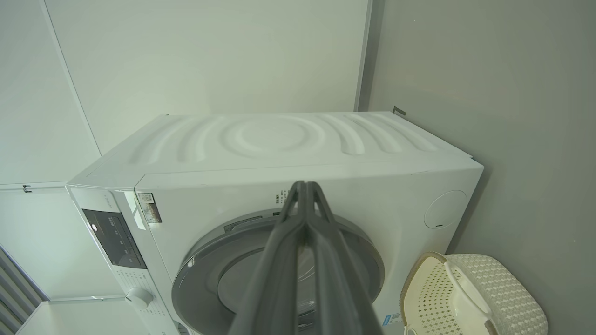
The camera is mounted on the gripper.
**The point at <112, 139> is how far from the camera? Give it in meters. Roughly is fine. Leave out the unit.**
0.93

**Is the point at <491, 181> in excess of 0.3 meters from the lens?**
yep

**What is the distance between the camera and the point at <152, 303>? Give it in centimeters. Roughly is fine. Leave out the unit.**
48

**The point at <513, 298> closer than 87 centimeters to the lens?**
yep

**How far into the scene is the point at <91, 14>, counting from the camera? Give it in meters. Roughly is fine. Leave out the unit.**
0.75

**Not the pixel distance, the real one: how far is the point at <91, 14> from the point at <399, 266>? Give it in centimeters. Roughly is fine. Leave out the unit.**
125

